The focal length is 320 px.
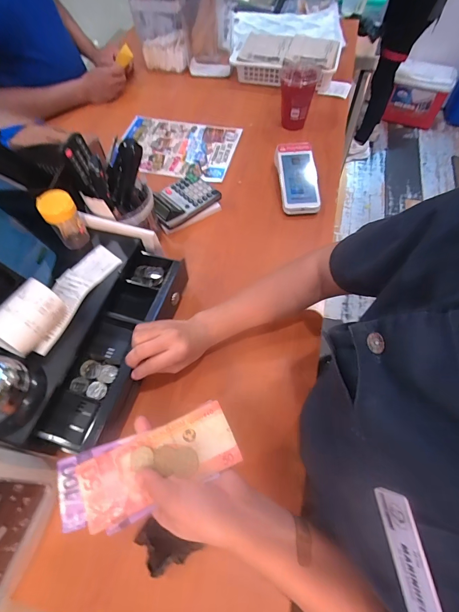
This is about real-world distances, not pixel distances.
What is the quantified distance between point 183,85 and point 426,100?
1.996m

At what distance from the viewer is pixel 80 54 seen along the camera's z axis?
965mm

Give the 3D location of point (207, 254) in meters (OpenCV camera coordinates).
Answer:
(-0.043, -0.100, 0.625)

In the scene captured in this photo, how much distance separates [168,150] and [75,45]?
1.607 feet

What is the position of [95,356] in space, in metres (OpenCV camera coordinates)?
(-0.191, 0.072, 0.461)

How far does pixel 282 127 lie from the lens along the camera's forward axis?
80.3cm

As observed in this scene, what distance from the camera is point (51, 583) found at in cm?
36.6

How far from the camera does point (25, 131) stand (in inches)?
22.10

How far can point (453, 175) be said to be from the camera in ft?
6.574

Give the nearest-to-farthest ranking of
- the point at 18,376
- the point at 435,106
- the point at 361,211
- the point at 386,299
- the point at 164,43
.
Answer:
the point at 386,299 → the point at 18,376 → the point at 164,43 → the point at 361,211 → the point at 435,106

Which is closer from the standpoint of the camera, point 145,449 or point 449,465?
point 449,465

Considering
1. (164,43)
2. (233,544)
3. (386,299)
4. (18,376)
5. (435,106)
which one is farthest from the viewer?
(435,106)

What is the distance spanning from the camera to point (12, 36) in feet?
2.588

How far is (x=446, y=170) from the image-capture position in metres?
2.017

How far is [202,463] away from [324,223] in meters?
0.525

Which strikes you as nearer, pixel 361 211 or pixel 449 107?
pixel 361 211

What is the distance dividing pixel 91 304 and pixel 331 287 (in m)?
0.347

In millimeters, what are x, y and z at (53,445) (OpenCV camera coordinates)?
(-215, 170, 394)

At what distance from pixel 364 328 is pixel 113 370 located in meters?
0.336

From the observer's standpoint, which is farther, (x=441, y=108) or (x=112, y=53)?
(x=441, y=108)

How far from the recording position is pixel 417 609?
19.8 centimetres

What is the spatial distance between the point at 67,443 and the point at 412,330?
407 millimetres

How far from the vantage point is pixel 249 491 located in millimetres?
300
